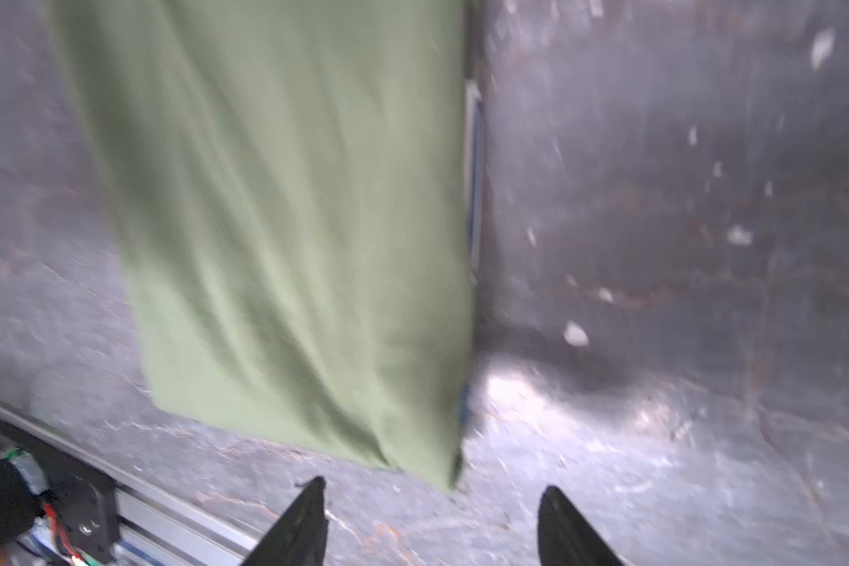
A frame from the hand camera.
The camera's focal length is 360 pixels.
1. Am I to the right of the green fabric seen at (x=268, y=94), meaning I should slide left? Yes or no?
yes
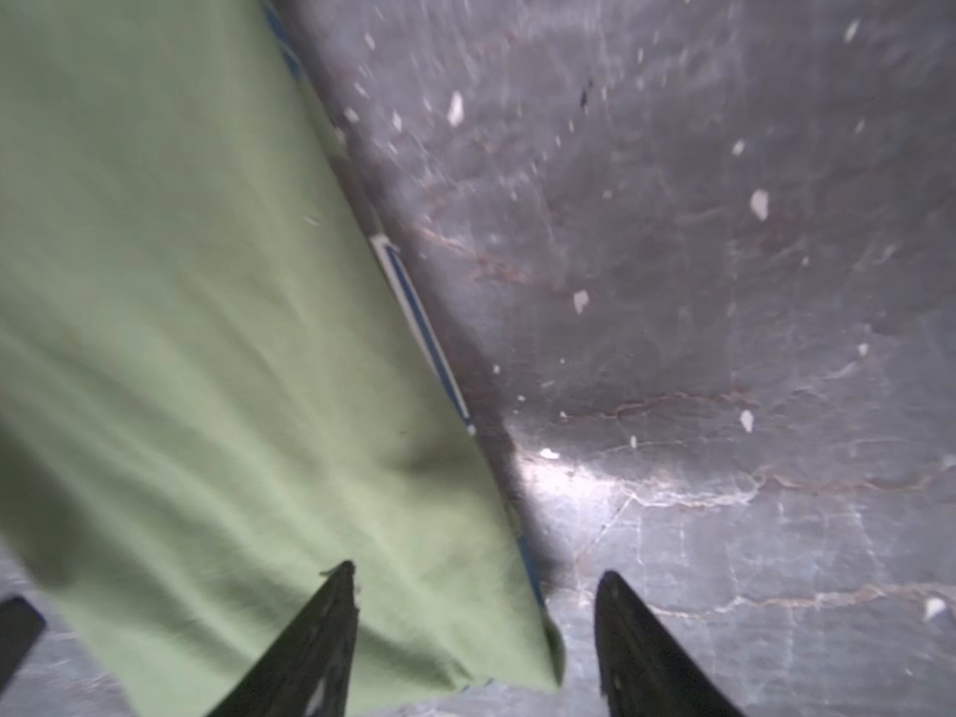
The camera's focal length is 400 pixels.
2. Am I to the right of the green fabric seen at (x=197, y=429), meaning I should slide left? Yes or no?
yes
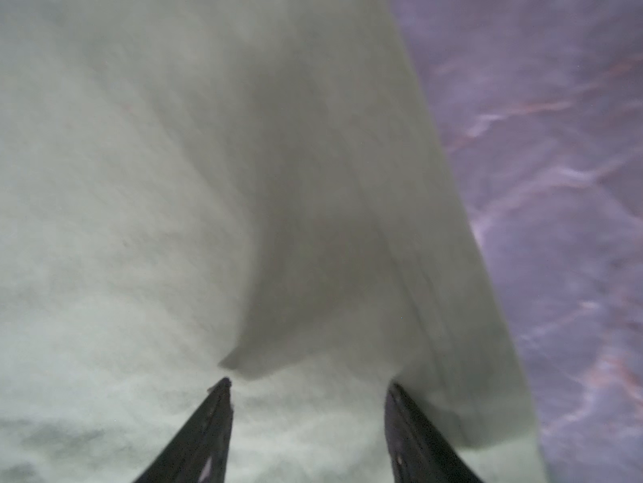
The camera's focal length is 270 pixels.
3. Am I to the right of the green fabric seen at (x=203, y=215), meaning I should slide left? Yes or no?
yes
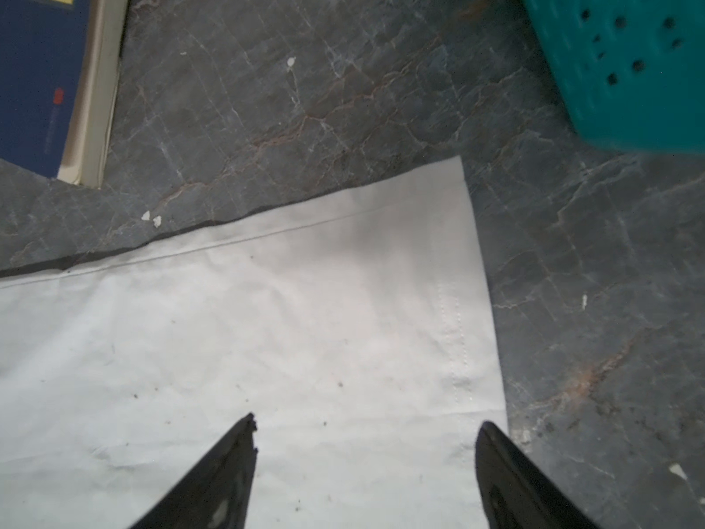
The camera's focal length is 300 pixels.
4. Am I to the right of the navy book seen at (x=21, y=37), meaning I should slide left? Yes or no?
yes
